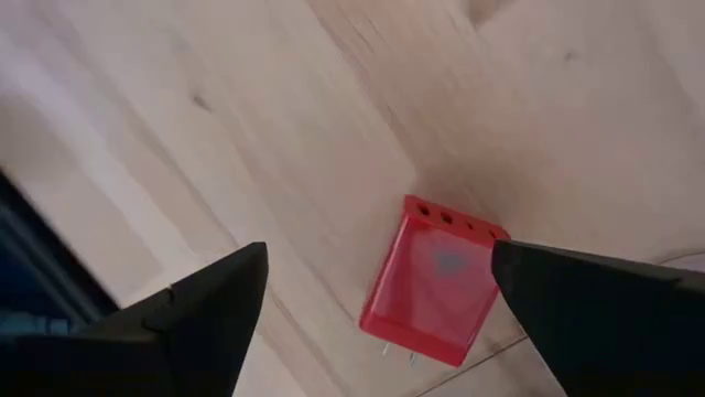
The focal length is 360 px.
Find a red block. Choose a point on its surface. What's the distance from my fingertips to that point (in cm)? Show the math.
Where the fingertips would meet: pixel (385, 259), depth ≈ 10.9 cm
Red block: pixel (433, 280), depth ≈ 13.6 cm
Ahead = object depth - fingertip depth = 13.6 - 10.9 = 2.7 cm
Right of the fingertips ≈ 2.1 cm
Down from the fingertips ≈ 1.3 cm
Straight-line distance = √(ahead² + right² + down²) = √(2.7² + 2.1² + 1.3²) = 3.7 cm
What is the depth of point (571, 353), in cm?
7.7
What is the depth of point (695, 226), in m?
0.14
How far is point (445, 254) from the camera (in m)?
0.13
